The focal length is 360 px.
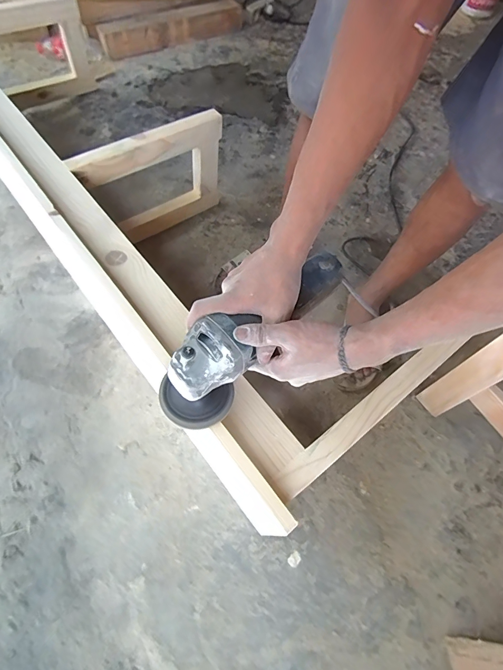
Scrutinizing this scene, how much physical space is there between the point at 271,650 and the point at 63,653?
368 millimetres

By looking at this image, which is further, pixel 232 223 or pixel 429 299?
pixel 232 223

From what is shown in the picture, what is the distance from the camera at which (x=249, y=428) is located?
1.563 ft

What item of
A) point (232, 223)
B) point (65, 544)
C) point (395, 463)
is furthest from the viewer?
point (232, 223)

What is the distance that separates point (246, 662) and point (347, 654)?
169 mm

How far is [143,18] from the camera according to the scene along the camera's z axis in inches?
55.48

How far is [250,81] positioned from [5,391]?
4.532ft

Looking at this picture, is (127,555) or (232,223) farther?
(232,223)

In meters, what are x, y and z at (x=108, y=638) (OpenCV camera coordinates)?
(-0.248, 0.526, 0.625)

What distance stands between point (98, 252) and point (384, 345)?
0.481 m

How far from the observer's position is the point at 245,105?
1.333 meters

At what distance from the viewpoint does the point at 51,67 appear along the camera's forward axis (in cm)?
139.8

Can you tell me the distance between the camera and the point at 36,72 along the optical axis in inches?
53.36

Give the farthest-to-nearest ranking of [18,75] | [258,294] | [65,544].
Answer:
[18,75]
[65,544]
[258,294]

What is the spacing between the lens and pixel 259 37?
1608mm

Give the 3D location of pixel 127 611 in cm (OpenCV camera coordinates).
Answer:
(-21.4, 47.7, 62.3)

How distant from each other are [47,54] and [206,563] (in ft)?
6.085

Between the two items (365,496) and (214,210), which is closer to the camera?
(365,496)

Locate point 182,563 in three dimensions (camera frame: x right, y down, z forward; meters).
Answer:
(-0.124, 0.408, 0.645)

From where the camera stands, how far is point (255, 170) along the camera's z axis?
114.8 centimetres

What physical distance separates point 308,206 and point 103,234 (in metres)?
0.407

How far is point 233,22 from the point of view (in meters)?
1.598

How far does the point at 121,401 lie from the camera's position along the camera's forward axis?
779 mm
